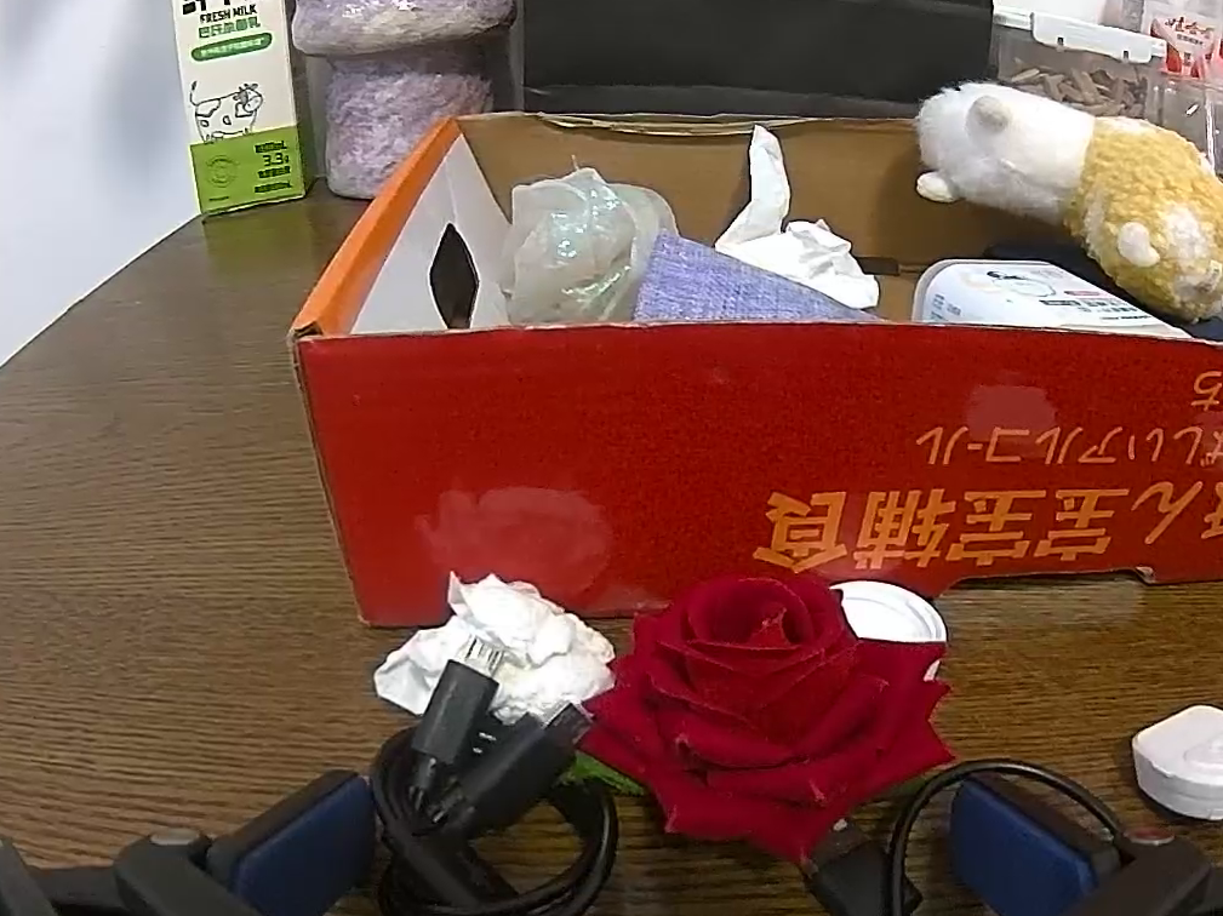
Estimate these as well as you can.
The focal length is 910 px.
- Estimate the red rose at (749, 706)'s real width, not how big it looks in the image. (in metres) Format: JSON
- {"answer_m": 0.049}
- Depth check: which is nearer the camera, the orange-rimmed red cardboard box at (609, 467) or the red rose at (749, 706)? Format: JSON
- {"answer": "red rose"}
